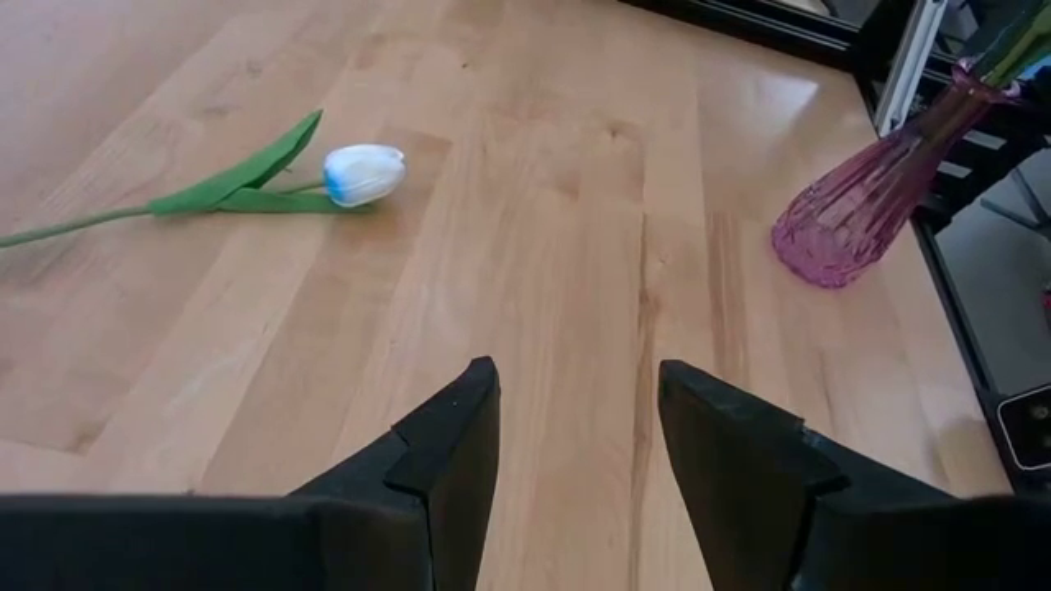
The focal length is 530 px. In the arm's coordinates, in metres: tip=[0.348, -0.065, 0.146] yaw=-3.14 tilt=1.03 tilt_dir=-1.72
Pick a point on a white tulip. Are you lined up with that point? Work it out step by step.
White tulip: at (367, 164)
Spot straight below the gripper: (467, 561)
Offset right in the image ~ -0.078 m
Offset up in the image ~ 0.191 m
Image right, in the arm's axes = (cos(yaw), sin(yaw)) = (cos(-3.14), sin(-3.14)) = (-1.000, -0.002)
Image up, in the arm's axes = (-sin(yaw), cos(yaw)) = (0.002, -1.000)
Move = offset right * image right + offset up * image up = -0.078 * (-1.000, -0.002) + 0.191 * (0.002, -1.000) = (0.078, -0.191) m
New position = tip + move = (0.348, -0.065) + (0.078, -0.191) = (0.426, -0.256) m
Length of the move = sqrt(0.078**2 + (-0.191)**2) = 0.206 m
Lined up (within 0.02 m)? 0.206 >= 0.02, so no
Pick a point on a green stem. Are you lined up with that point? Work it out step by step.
Green stem: at (9, 240)
Spot straight below the gripper: (467, 561)
Offset right in the image ~ -0.237 m
Offset up in the image ~ 0.130 m
Image right, in the arm's axes = (cos(yaw), sin(yaw)) = (cos(-3.14), sin(-3.14)) = (-1.000, -0.002)
Image up, in the arm's axes = (-sin(yaw), cos(yaw)) = (0.002, -1.000)
Move = offset right * image right + offset up * image up = -0.237 * (-1.000, -0.002) + 0.130 * (0.002, -1.000) = (0.237, -0.130) m
New position = tip + move = (0.348, -0.065) + (0.237, -0.130) = (0.585, -0.195) m
Length of the move = sqrt(0.237**2 + (-0.130)**2) = 0.270 m
Lined up (within 0.02 m)? 0.270 >= 0.02, so no
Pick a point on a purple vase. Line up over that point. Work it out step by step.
Purple vase: at (838, 227)
Spot straight below the gripper: (467, 561)
Offset right in the image ~ 0.217 m
Offset up in the image ~ 0.198 m
Image right, in the arm's axes = (cos(yaw), sin(yaw)) = (cos(-3.14), sin(-3.14)) = (-1.000, -0.002)
Image up, in the arm's axes = (-sin(yaw), cos(yaw)) = (0.002, -1.000)
Move = offset right * image right + offset up * image up = 0.217 * (-1.000, -0.002) + 0.198 * (0.002, -1.000) = (-0.217, -0.198) m
New position = tip + move = (0.348, -0.065) + (-0.217, -0.198) = (0.131, -0.263) m
Length of the move = sqrt((-0.217)**2 + (-0.198)**2) = 0.294 m
Lined up before moving (within 0.02 m)? 0.294 >= 0.02, so no
